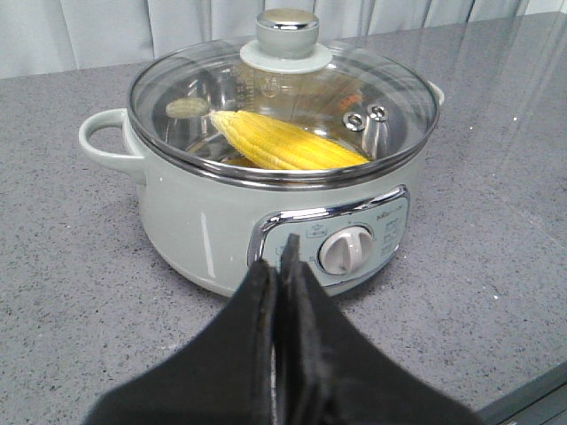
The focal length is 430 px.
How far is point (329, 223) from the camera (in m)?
0.28
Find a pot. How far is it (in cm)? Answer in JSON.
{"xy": [215, 214], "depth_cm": 27.8}
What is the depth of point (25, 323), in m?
0.33
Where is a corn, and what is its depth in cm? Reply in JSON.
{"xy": [276, 145], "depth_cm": 37.4}
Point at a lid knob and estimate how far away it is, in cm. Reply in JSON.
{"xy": [286, 48], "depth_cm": 30.6}
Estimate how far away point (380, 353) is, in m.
0.07
